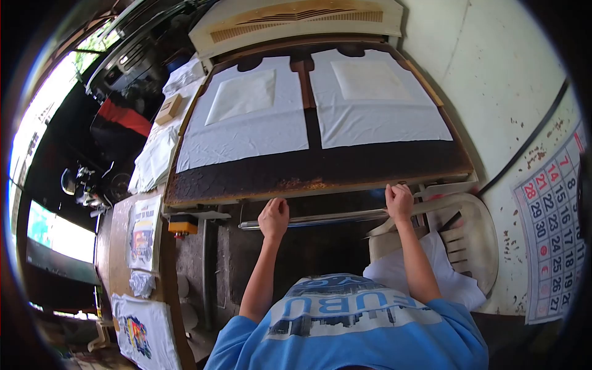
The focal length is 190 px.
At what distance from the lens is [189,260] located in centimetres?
148.7

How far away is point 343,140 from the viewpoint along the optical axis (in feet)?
1.986

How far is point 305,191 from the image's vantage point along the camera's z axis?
562 millimetres

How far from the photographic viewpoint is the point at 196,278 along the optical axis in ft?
4.645

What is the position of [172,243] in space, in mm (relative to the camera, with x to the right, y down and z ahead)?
(-682, 254, 816)

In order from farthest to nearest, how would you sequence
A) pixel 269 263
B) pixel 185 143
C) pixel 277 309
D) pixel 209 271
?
pixel 209 271 > pixel 185 143 > pixel 269 263 > pixel 277 309

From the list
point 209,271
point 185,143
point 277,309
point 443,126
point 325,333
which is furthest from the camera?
point 209,271

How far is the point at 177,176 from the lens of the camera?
2.149ft

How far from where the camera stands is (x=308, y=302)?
0.266 meters

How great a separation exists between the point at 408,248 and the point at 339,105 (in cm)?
56.6

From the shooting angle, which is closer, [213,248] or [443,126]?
[443,126]

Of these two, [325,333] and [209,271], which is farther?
[209,271]

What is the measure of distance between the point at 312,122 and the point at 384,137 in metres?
0.266

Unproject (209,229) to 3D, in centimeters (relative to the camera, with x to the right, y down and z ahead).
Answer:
(-81.0, 30.2, 152.4)

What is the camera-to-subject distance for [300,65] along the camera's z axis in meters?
0.817

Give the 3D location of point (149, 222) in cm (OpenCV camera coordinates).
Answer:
(-84.3, 15.0, 79.9)

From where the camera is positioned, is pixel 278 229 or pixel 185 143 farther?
pixel 185 143

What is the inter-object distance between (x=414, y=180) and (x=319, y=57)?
32.10 inches

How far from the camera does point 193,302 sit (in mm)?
1306

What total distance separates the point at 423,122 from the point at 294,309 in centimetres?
77.4

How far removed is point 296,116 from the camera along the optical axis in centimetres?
67.4

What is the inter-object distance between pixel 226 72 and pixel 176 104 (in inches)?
26.90

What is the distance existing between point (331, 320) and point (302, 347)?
0.206ft
